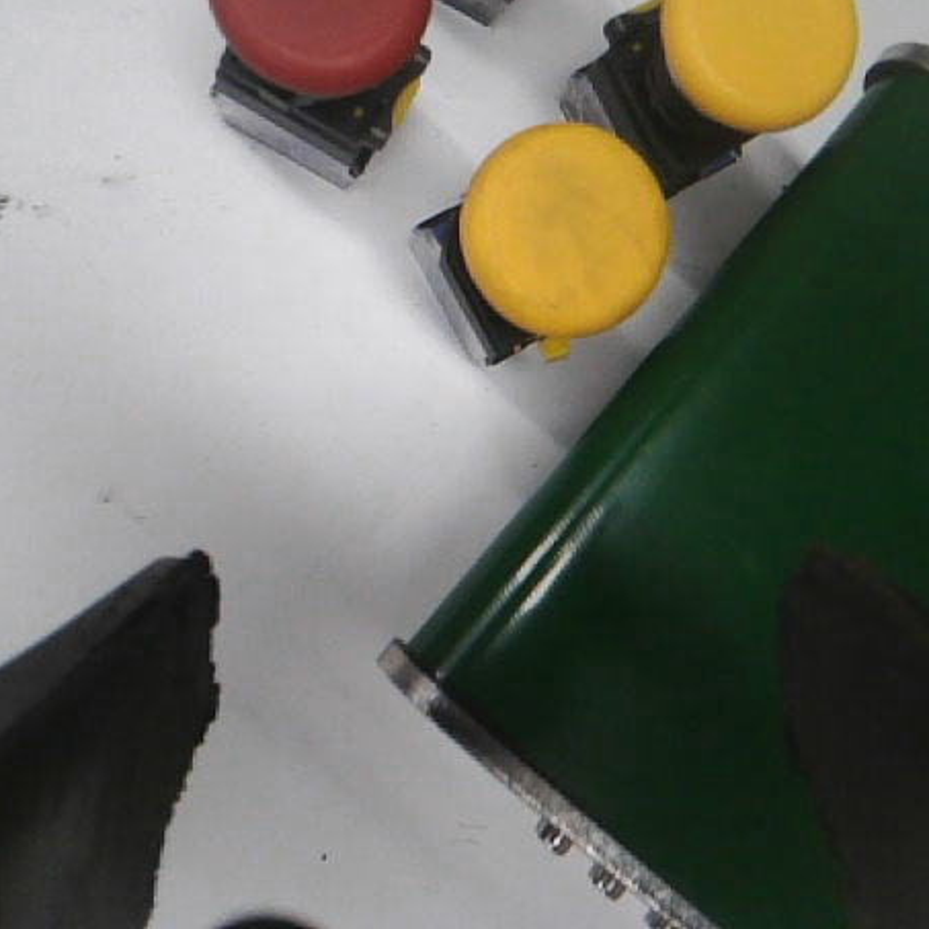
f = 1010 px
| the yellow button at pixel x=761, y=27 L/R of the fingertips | right |
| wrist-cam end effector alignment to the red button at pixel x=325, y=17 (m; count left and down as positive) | 0.029, -0.071 |
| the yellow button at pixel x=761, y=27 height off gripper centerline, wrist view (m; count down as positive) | -0.069 |
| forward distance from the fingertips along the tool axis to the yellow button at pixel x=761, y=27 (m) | 0.103 |
